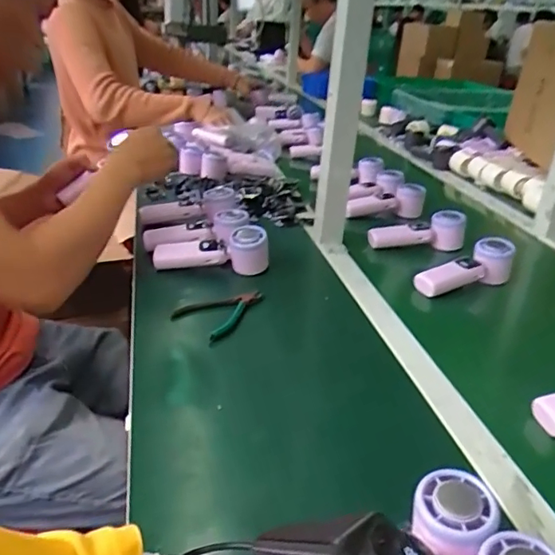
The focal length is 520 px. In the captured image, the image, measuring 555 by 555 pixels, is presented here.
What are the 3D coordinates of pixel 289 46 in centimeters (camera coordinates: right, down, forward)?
(6.3, -117.3, 265.6)

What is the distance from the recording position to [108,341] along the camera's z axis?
908mm

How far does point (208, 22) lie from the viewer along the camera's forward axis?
6.207 ft

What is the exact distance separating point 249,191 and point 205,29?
41.66 inches

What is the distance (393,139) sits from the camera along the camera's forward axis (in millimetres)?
1627

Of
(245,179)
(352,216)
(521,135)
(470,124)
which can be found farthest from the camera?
(470,124)

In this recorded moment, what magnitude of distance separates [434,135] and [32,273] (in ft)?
4.042

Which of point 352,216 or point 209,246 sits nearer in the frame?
point 209,246

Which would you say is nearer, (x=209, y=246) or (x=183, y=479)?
(x=183, y=479)

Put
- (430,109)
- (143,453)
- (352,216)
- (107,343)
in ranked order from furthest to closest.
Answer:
(430,109), (352,216), (107,343), (143,453)

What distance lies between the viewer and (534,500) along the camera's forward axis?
0.445 metres

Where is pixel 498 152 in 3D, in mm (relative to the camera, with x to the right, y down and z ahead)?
(569, -321, 1345)

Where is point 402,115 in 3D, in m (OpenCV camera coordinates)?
(0.409, -0.532, 1.713)

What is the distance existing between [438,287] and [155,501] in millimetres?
474

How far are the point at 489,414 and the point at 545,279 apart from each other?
1.053 ft

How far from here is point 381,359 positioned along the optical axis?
660 mm

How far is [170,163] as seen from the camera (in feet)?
2.618

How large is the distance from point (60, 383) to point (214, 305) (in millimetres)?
278

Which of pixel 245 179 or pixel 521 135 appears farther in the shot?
pixel 521 135

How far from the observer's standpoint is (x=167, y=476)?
0.513 meters

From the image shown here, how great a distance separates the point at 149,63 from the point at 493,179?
4.534ft

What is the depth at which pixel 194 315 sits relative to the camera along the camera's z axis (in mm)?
676

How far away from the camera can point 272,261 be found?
80.7cm
